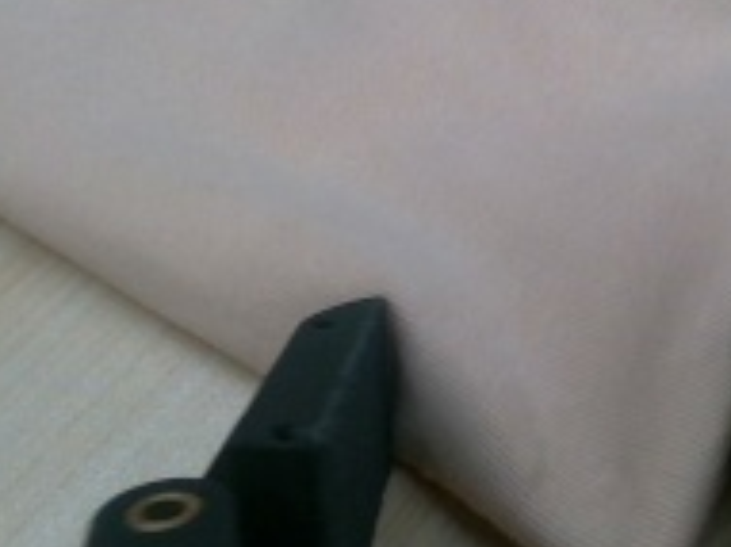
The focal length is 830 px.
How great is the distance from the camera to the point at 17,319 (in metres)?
0.132

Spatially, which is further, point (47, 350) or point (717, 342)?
point (47, 350)

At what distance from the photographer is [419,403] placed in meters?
0.095

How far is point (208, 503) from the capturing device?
0.218 ft

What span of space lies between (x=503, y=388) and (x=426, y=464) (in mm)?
12

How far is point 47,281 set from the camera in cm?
13.5

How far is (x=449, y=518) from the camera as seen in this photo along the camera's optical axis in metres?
0.095

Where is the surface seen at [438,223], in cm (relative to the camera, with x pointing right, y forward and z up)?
(1.0, 11.0, 0.6)

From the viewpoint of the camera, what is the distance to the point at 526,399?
91 millimetres

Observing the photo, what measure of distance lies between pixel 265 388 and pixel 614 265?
0.045m

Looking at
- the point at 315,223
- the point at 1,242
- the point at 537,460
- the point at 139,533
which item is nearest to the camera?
the point at 139,533

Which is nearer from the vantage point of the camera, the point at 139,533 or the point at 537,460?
the point at 139,533

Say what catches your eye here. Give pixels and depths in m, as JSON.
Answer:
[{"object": "fabric", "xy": [449, 97], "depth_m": 0.126}]

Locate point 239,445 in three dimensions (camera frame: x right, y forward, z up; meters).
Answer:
(-0.010, 0.069, -0.014)

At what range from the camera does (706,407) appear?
3.46 inches

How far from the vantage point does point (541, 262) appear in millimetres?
101

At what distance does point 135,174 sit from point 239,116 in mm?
18

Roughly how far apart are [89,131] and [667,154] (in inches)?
3.38
